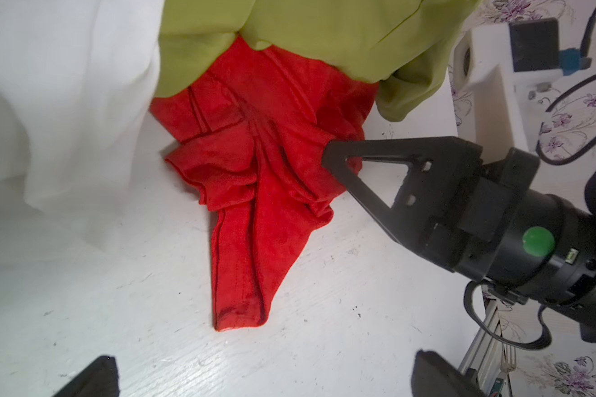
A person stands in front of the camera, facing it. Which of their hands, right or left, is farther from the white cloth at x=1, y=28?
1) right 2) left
2
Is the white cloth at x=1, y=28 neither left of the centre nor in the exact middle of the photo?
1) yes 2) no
2
